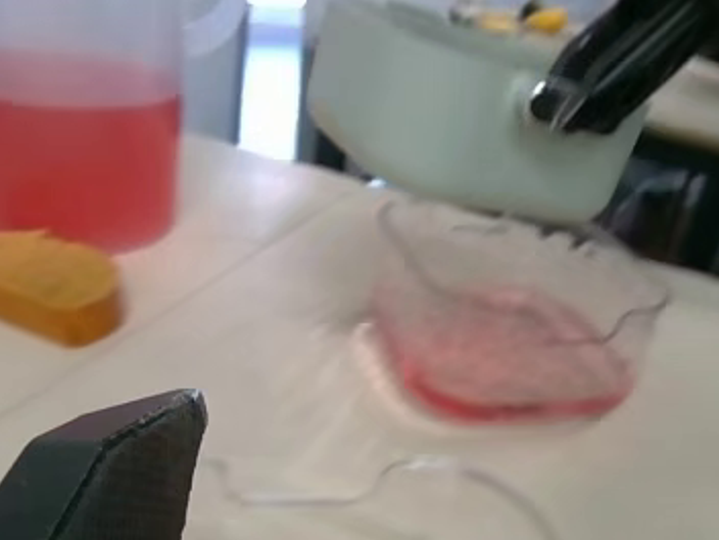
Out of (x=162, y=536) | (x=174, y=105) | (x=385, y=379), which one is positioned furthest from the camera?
(x=174, y=105)

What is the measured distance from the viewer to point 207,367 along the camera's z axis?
0.44 meters

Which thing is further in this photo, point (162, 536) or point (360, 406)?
point (360, 406)

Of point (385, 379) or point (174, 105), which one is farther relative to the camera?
point (174, 105)

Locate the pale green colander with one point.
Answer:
(446, 101)

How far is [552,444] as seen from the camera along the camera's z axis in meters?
0.42

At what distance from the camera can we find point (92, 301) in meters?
0.46

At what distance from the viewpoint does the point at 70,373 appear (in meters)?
0.42

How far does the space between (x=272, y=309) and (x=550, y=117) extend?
0.23m

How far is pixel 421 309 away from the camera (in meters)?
0.49

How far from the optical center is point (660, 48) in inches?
13.08

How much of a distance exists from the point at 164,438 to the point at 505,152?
0.30 meters

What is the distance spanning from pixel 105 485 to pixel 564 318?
1.541ft

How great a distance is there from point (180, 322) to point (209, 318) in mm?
18

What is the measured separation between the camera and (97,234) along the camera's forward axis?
1.771 feet

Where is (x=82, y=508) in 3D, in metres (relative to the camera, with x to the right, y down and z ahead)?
(-0.023, 0.020, 0.067)

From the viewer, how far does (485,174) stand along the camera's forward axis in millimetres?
378

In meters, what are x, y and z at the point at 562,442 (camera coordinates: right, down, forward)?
(0.110, 0.093, 0.421)
